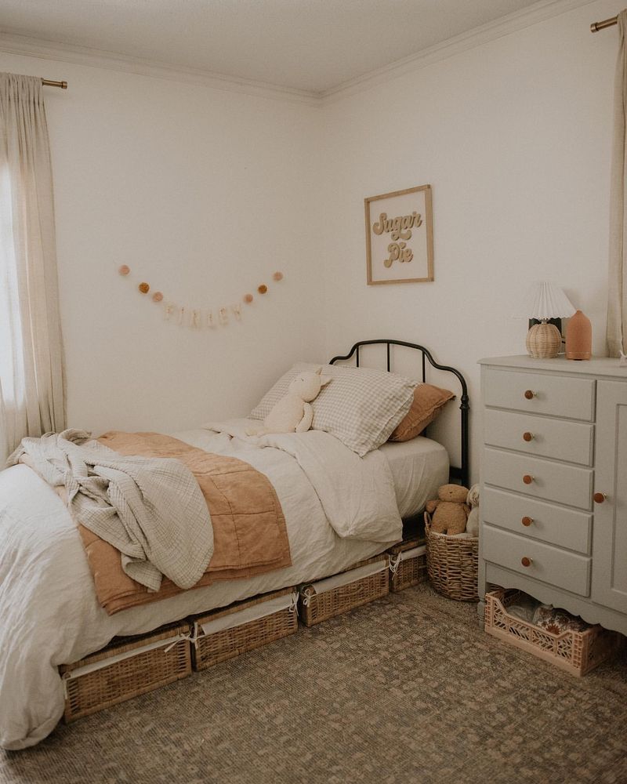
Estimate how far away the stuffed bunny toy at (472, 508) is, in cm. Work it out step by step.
Endpoints: (473, 485), (472, 537)
Real size: about 23.7 cm
Size in pixels = sqrt((473 - 472)^2 + (537 - 485)^2) = 52 px
Focal length: about 660 px
Depth = focal length * real size / size in pixels = 660 * 23.7 / 52 = 300.8 cm
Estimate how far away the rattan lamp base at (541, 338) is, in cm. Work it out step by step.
Endpoints: (543, 321), (543, 359)
Real size: about 15.3 cm
Size in pixels = 359 - 321 = 38 px
Depth = focal length * real size / size in pixels = 660 * 15.3 / 38 = 265.7 cm
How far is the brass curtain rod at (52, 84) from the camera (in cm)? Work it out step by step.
Endpoints: (41, 82), (67, 86)
Real size: about 12.5 cm
Size in pixels = sqrt((67 - 41)^2 + (86 - 82)^2) = 26 px
Depth = focal length * real size / size in pixels = 660 * 12.5 / 26 = 317.3 cm
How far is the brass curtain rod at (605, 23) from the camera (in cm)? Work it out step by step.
Endpoints: (589, 29), (617, 21)
Real size: about 11.3 cm
Size in pixels = sqrt((617 - 589)^2 + (29 - 21)^2) = 29 px
Depth = focal length * real size / size in pixels = 660 * 11.3 / 29 = 257.2 cm
